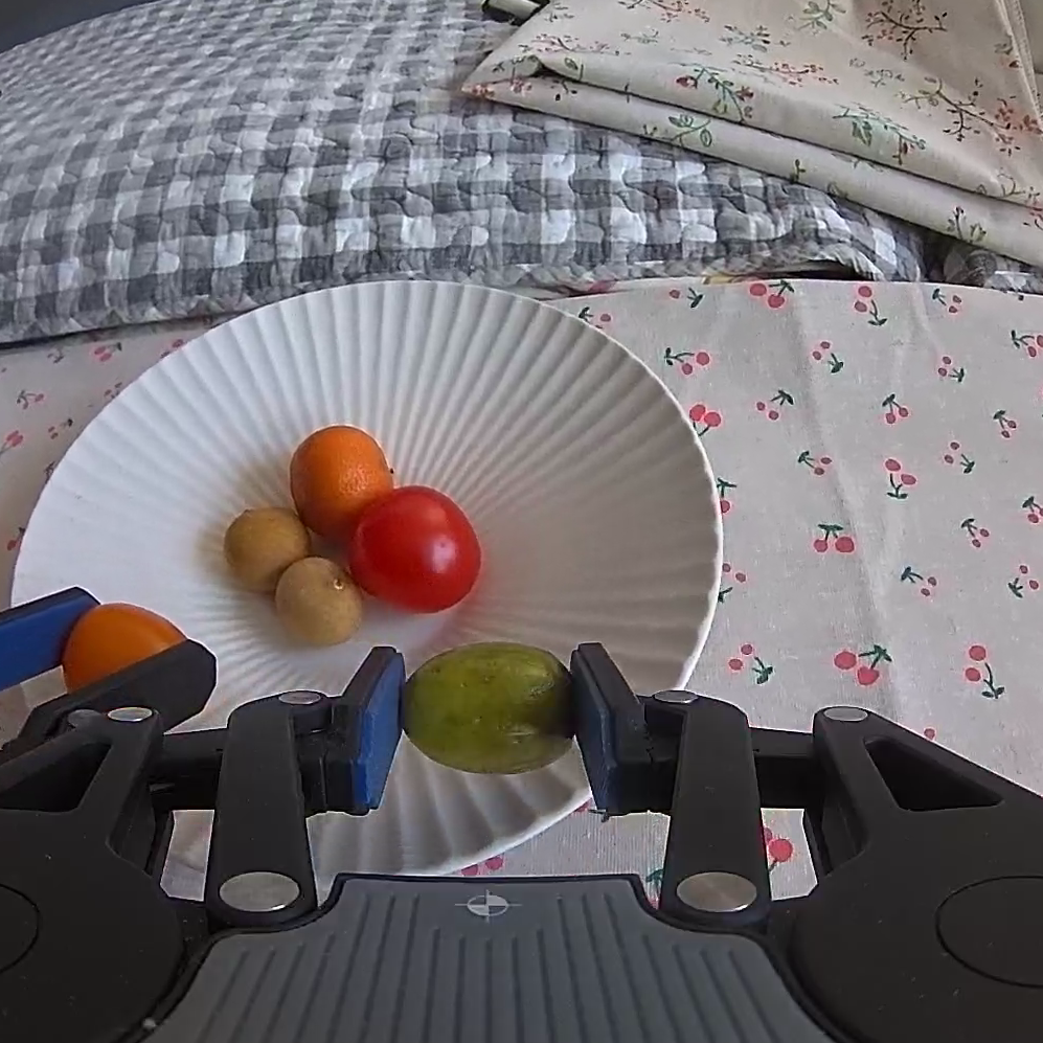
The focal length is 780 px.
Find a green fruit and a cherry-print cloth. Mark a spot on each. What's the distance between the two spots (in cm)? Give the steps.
Green fruit: pixel (490, 706), depth ≈ 12.4 cm
Cherry-print cloth: pixel (960, 507), depth ≈ 24.4 cm
Difference across the image ≈ 17.1 cm
Depth difference = 24.4 − 12.4 = 12.0 cm
Straight-line distance = √(difference across the image² + depth difference²) = √(17.1² + 12.0²) = 20.9 cm
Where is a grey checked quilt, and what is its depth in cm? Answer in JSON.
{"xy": [239, 194], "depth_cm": 34.8}
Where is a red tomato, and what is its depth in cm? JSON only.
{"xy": [416, 549], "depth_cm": 22.2}
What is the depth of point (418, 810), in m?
0.173
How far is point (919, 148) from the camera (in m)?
0.302
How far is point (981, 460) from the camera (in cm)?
25.4
